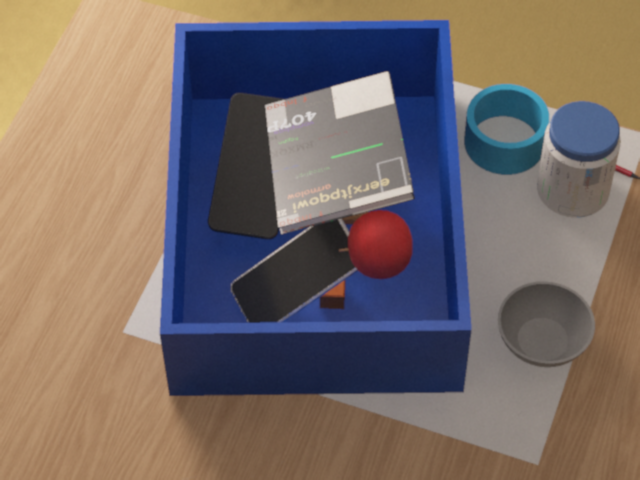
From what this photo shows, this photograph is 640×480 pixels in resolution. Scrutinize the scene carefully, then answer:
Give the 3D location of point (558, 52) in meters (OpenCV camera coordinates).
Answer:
(0.452, -0.355, 3.220)

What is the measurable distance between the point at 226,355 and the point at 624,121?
1.630 metres

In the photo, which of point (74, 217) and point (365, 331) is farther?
point (74, 217)

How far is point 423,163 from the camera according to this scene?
1895mm

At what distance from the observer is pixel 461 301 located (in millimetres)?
1650

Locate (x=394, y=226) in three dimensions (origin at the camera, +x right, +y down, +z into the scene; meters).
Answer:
(0.074, -0.013, 1.677)

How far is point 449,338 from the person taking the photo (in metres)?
1.644

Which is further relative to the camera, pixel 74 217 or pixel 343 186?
pixel 74 217

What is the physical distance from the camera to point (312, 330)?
64.27 inches

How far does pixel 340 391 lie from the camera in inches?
67.93

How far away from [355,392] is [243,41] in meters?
0.417

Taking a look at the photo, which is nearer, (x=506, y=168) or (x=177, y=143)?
(x=177, y=143)

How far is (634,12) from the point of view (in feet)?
10.752

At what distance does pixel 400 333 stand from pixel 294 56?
40.4 centimetres

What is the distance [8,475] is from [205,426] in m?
0.200

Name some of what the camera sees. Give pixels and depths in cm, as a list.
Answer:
- book (337, 153): 174.5 cm

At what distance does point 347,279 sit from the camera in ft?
5.927

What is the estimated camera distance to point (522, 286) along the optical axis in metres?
1.759
